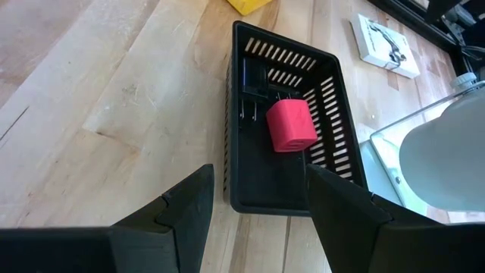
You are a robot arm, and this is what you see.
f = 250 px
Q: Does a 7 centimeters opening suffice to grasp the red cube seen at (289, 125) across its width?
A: yes
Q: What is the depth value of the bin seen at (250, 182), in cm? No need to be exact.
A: Approximately 21 centimeters.
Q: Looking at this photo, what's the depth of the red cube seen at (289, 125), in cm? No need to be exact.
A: I'd say 21 centimeters.
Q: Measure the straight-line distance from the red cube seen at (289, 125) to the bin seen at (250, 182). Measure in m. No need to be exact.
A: About 0.06 meters apart.
